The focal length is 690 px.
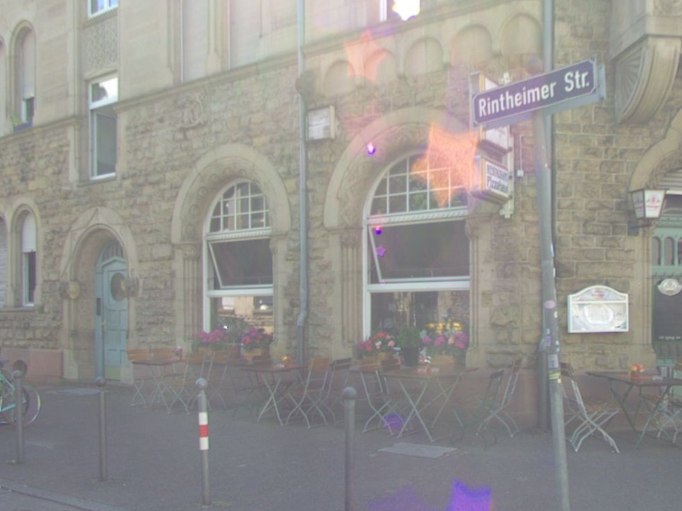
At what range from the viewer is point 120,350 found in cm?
1388

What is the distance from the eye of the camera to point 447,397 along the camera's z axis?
869cm

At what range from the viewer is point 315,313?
10.2 metres

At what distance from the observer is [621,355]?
26.7 feet

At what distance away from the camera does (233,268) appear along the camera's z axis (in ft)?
41.4

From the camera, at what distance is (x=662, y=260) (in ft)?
28.5

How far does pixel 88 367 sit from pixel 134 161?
423cm

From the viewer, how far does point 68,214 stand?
565 inches

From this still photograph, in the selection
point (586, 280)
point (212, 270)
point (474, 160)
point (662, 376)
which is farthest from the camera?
point (212, 270)

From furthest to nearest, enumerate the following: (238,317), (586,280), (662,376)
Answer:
(238,317), (586,280), (662,376)

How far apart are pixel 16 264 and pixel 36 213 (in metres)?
1.41

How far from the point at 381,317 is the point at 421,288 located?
1130 millimetres

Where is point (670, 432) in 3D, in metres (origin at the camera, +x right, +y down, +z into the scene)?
(3.85, 2.01, 7.73)

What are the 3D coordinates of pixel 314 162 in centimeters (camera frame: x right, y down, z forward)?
(-38, -134, 1047)

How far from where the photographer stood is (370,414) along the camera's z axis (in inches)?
373

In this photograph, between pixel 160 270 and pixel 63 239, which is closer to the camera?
pixel 160 270

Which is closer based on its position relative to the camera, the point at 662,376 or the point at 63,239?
the point at 662,376

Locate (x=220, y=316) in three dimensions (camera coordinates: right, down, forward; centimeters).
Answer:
(-212, 105, 1222)

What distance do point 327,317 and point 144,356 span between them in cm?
420

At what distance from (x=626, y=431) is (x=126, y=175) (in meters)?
9.66

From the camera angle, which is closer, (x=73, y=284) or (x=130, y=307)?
(x=130, y=307)

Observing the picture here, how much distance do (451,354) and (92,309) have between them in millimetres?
8477

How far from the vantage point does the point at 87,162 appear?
47.1 ft
